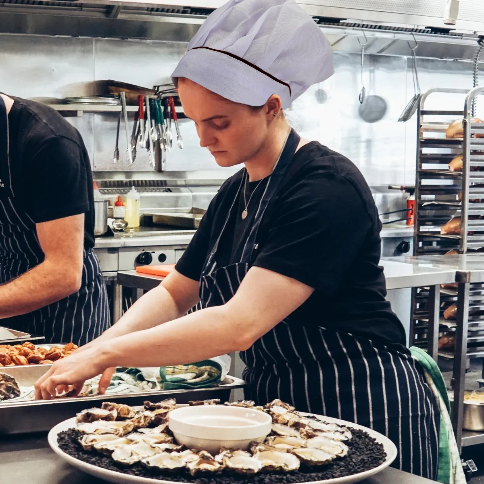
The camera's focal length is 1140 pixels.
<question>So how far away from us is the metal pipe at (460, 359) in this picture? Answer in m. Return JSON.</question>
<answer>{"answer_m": 4.05}</answer>
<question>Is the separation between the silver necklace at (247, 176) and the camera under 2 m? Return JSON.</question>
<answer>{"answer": false}</answer>
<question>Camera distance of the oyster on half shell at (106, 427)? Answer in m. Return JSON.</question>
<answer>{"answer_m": 1.81}</answer>
